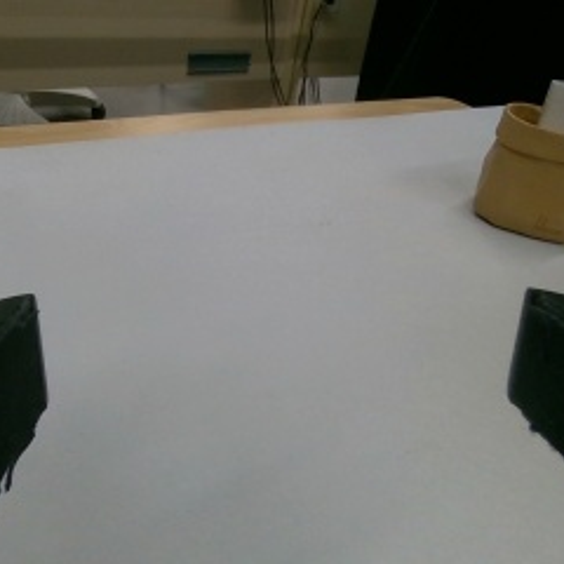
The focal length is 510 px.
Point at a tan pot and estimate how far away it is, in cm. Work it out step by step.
Pixel: (546, 168)
Endpoints: (528, 233), (559, 134)
Apparent size = sqrt((559 - 528)**2 + (233 - 134)**2) = 104 px
Real size ~ 7.0 cm
Distance = focal length * real size / apparent size = 510 * 7.0 / 104 = 34.3 cm
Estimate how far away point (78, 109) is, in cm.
200.1
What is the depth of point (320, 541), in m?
0.176
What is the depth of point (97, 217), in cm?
33.1
